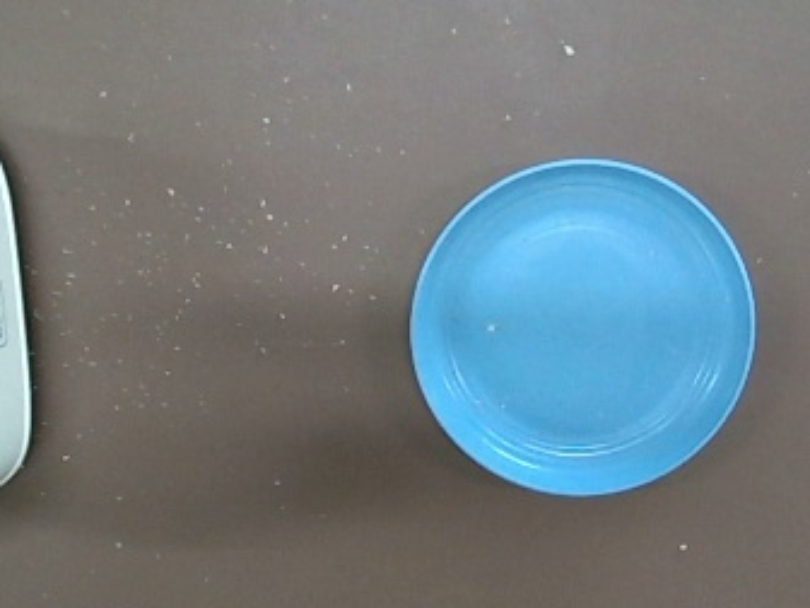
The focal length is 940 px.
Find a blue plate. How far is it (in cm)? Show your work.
Position in the image: (587, 302)
Endpoints: (411, 326), (753, 326)
Size in pixels = 753 - 411 = 342 px
True size ≈ 19.8 cm
Distance from the camera = focal length × true size / size in pixels = 940 × 19.8 / 342 = 54.4 cm
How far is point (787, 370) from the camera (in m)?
0.567
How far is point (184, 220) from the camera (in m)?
0.551
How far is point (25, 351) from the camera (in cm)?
54.6
